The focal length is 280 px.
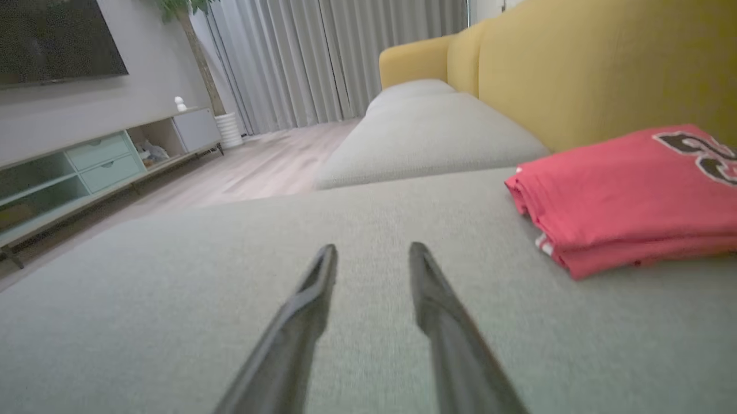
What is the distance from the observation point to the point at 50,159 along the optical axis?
157.9cm

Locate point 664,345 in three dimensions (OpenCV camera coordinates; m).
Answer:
(0.176, 0.069, 0.159)

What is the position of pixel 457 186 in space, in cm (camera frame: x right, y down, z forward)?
(11.9, -5.8, 38.2)

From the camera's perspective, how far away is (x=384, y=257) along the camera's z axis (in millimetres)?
265

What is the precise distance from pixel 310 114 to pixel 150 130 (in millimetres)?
1788

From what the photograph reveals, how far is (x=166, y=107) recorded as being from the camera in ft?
8.768

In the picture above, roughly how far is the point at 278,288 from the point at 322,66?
3704mm

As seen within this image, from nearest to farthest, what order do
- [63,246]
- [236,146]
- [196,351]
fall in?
[196,351]
[63,246]
[236,146]

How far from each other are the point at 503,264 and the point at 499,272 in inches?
0.44

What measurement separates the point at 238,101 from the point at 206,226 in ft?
12.949

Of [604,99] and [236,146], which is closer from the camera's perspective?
[604,99]

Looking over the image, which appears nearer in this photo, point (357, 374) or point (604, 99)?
point (357, 374)

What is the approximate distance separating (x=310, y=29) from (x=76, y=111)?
7.798 ft

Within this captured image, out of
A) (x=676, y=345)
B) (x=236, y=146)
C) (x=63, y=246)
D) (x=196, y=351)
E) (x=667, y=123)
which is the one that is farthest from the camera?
(x=236, y=146)

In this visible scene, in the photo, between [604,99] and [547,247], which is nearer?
[547,247]

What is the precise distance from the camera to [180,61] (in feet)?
9.393

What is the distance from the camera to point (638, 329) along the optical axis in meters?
0.170

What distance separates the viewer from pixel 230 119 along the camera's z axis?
3.069 metres

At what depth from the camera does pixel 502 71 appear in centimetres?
99.2

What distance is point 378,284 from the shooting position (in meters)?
0.238

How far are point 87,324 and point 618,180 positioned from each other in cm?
51.1

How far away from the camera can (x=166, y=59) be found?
268.8cm

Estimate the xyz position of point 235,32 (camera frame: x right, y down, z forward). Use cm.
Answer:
(-157.3, -233.4, 327.7)
